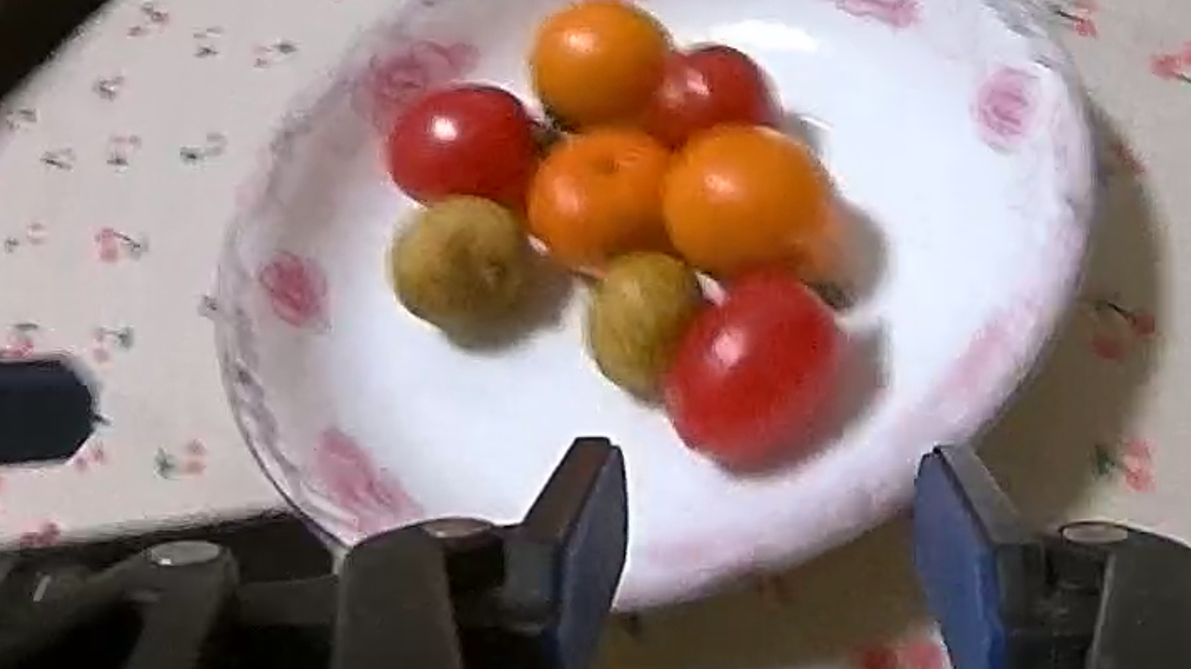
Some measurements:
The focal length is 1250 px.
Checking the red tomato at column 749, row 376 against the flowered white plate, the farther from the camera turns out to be the flowered white plate.
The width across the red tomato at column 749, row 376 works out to 36mm.
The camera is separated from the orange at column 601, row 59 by 279mm.
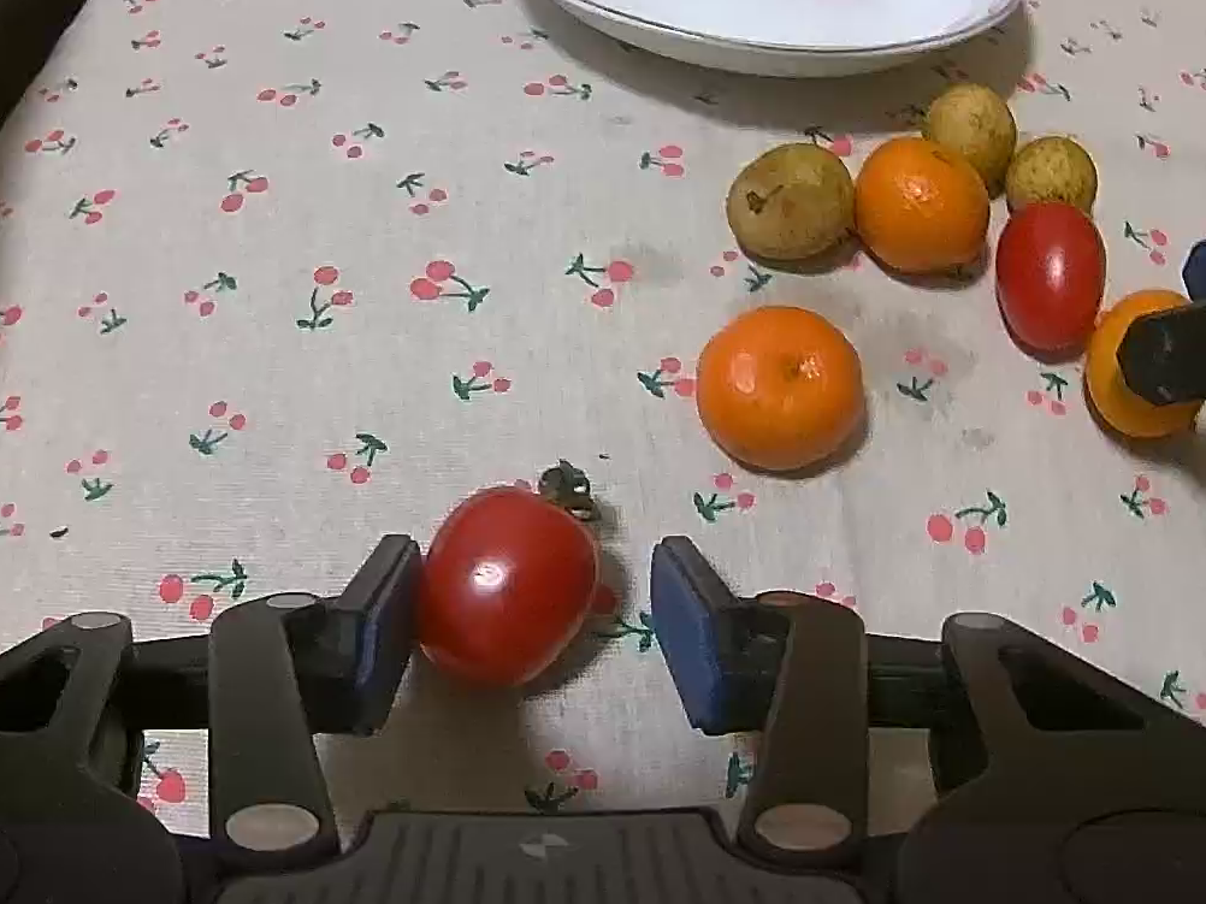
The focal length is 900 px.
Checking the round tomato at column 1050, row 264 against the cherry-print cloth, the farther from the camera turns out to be the cherry-print cloth.
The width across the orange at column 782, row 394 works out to 34mm.
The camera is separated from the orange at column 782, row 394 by 171mm.
